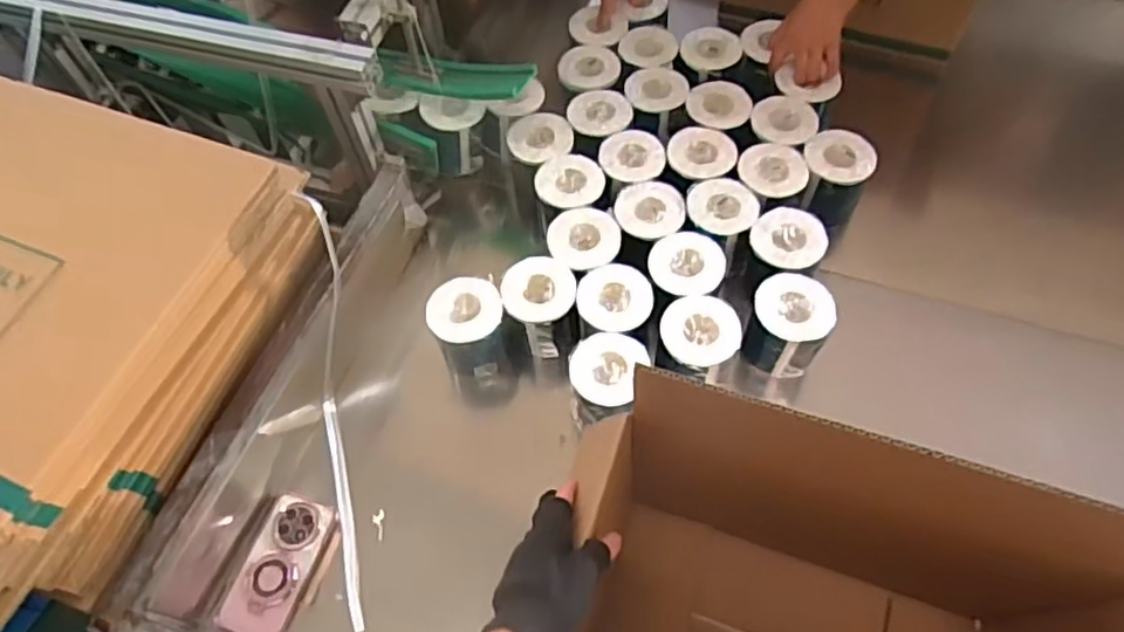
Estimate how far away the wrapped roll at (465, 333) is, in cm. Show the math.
Edge pixels: (457, 277), (482, 406)
True size: about 18.1 cm
Size in pixels = sqrt((482 - 457)^2 + (406 - 277)^2) = 131 px
Focal length: about 740 px
Distance = focal length * true size / size in pixels = 740 * 18.1 / 131 = 102.2 cm
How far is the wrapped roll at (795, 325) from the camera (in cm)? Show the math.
Edge pixels: (789, 272), (789, 378)
True size: about 13.4 cm
Size in pixels = 378 - 272 = 106 px
Distance = focal length * true size / size in pixels = 740 * 13.4 / 106 = 93.5 cm
